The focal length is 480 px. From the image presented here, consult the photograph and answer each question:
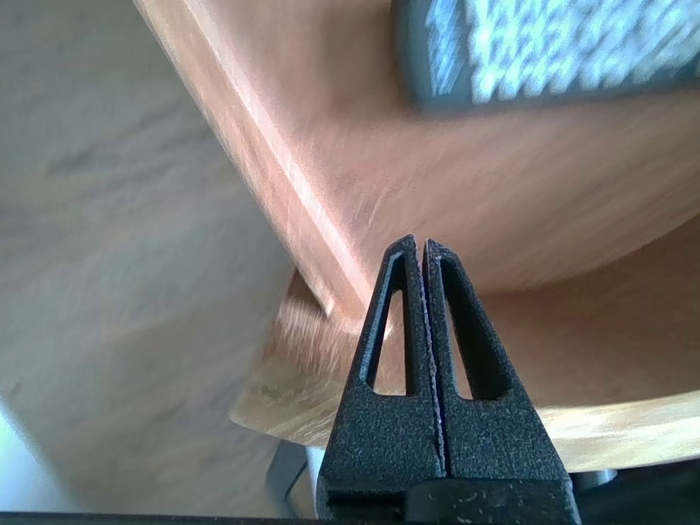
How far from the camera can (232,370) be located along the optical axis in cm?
78.9

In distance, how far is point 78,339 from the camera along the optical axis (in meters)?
0.768

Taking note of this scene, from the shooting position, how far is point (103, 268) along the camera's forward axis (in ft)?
2.415

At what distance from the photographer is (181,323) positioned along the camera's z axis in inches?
30.13

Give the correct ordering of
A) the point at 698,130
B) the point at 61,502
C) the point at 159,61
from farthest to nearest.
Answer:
the point at 61,502 > the point at 159,61 > the point at 698,130

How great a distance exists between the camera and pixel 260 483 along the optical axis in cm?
85.6

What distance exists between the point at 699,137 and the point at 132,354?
792mm

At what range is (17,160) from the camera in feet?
2.254

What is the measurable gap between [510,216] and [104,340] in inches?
28.92

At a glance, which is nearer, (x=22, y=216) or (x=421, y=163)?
(x=421, y=163)

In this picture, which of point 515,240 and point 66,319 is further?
point 66,319

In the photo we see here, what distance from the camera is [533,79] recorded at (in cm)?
18.0

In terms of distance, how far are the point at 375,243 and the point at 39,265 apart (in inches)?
27.49

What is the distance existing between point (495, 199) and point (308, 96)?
0.310 ft

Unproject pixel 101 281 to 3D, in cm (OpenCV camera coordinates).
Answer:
(-37.5, 2.9, 74.1)

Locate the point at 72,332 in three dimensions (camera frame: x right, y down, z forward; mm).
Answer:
(-432, 109, 764)

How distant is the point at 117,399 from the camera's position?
80.0cm

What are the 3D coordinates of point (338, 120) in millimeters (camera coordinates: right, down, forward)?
(-4, -61, 204)

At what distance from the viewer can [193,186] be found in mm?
705

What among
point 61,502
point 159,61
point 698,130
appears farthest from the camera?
point 61,502

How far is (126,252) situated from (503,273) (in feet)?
2.129

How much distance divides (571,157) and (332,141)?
4.20 inches

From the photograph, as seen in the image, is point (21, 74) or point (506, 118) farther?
point (21, 74)
